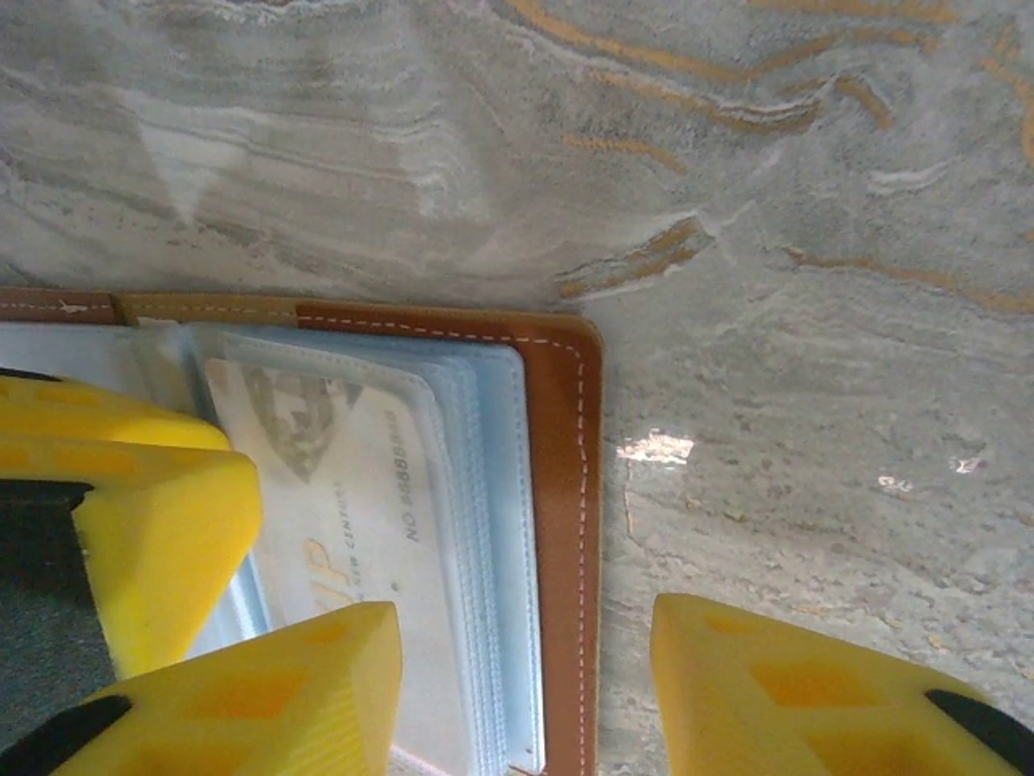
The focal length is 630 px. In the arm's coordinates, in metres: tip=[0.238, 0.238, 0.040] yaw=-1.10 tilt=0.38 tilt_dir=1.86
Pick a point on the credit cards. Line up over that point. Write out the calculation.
Credit cards: pixel (349, 518)
Going straight down, the gripper lands at: (567, 550)
Error right in the image ≈ -0.041 m
Error up in the image ≈ 0.002 m
Image right, in the arm's axes = (cos(yaw), sin(yaw)) = (cos(-1.10), sin(-1.10)) = (0.454, -0.891)
Image up, in the arm's axes = (-sin(yaw), cos(yaw)) = (0.891, 0.454)
Move = error right × image right + error up × image up = -0.041 × (0.454, -0.891) + 0.002 × (0.891, 0.454) = (-0.017, 0.037) m
New position = tip + move = (0.238, 0.238) + (-0.017, 0.037) = (0.221, 0.275) m
Distance to move = √((-0.017)² + 0.037²) = 0.041 m
Lined up to begin with (within 0.02 m)? 0.041 ≥ 0.02, so no
